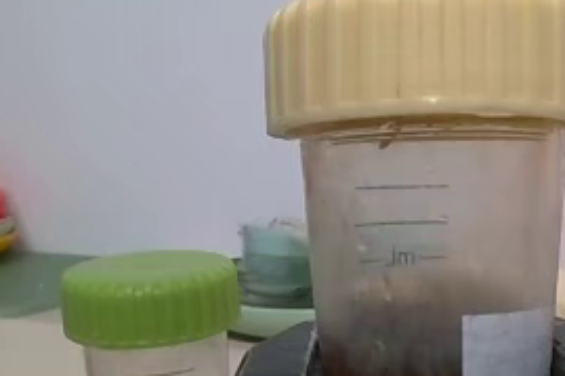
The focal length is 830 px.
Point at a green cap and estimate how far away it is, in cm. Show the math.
Pixel: (148, 299)
Edge pixels: (64, 306), (238, 292)
Span in the image = √((238 - 64)² + (306 - 292)²) = 175 px
Real span ≈ 3.3 cm
Distance = focal length × real span / span in the image = 830 × 3.3 / 175 = 15.7 cm
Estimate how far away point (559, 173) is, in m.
0.08
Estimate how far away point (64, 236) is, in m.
0.80
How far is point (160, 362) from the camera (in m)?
0.15
